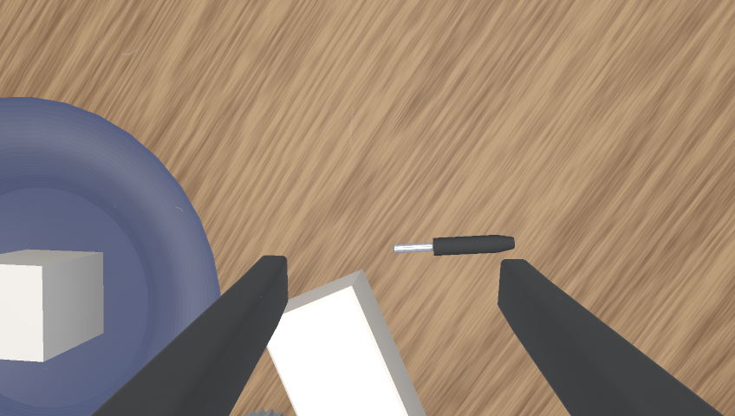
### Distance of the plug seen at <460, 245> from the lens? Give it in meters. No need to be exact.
0.22 m.

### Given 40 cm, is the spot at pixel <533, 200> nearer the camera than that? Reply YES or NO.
YES.

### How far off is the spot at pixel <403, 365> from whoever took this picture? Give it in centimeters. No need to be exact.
23 cm.

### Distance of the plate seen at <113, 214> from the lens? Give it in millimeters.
238 mm.

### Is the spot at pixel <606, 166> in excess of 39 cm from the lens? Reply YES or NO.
NO.

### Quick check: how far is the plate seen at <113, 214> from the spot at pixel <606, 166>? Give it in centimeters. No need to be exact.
23 cm.

